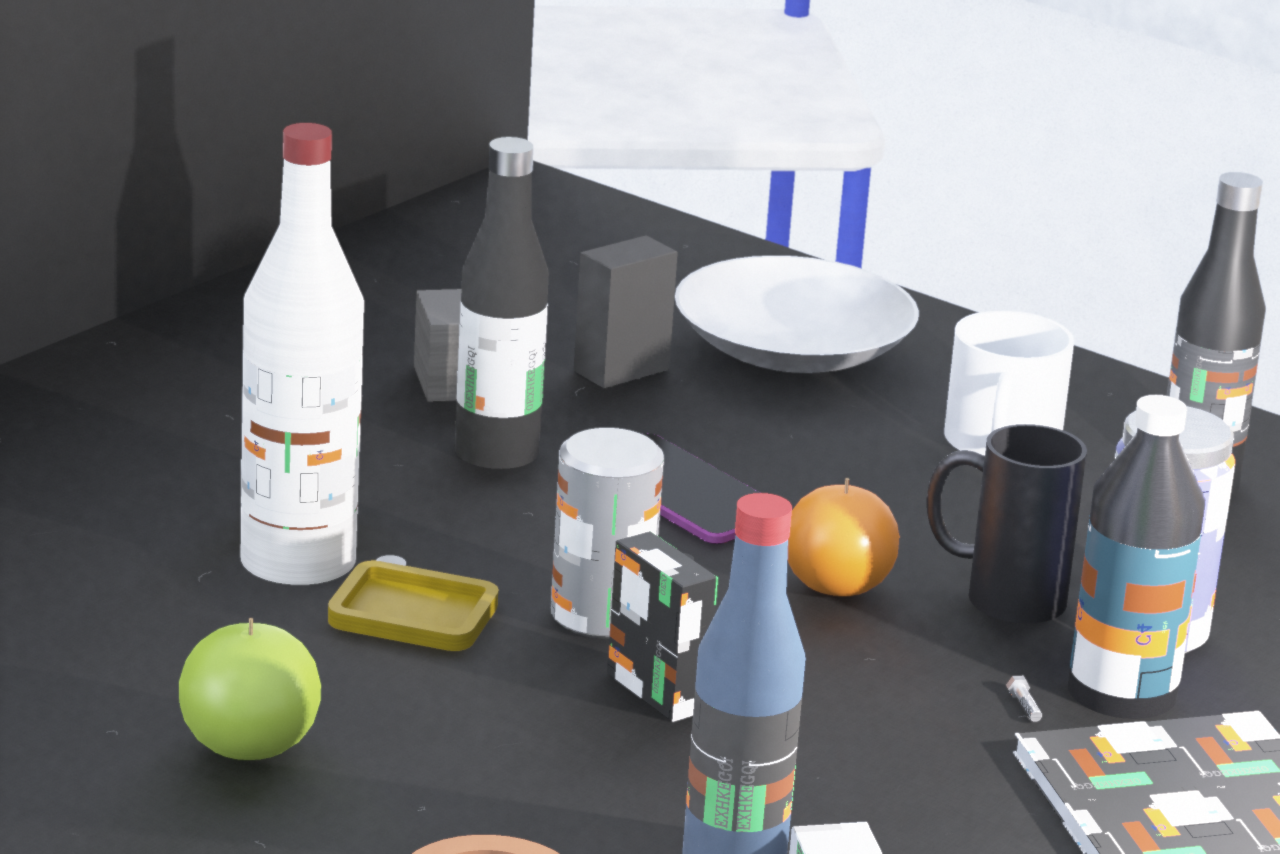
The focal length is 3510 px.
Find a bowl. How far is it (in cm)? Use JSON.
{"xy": [796, 312], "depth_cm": 272.2}
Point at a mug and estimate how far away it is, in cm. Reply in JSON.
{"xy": [1006, 375], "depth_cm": 247.8}
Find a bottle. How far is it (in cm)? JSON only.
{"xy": [1223, 317], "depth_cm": 242.4}
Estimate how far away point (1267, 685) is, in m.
2.246
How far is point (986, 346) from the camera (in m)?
2.565
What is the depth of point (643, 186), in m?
4.625
